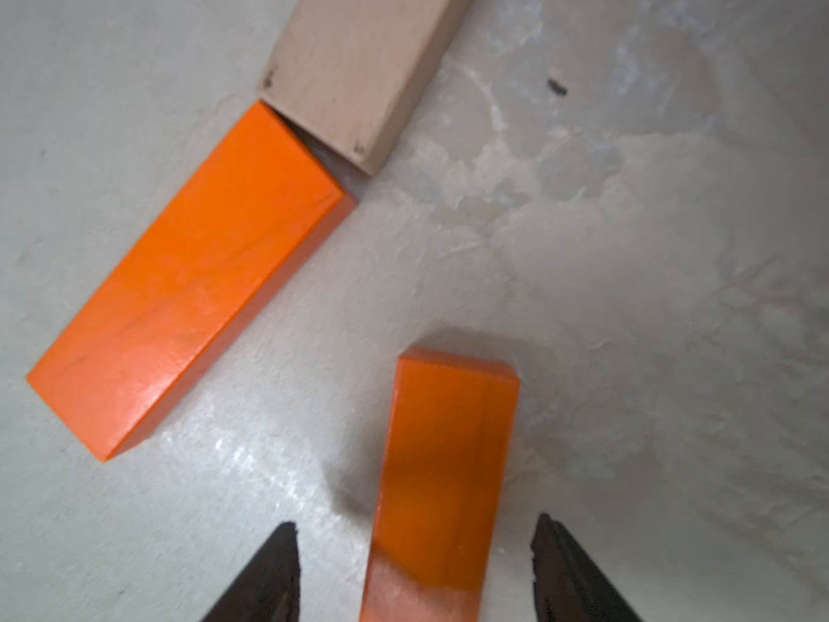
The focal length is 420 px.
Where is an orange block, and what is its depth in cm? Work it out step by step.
Location: (261, 204)
Edges: (64, 421), (307, 151)
Size in pixels = √((307 - 64)² + (421 - 151)²) = 363 px
Actual size ≈ 8.7 cm
Distance from the camera = focal length · actual size / size in pixels = 420 · 8.7 / 363 = 10.1 cm
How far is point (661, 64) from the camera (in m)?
0.10
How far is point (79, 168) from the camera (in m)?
0.12
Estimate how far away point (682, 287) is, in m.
0.10
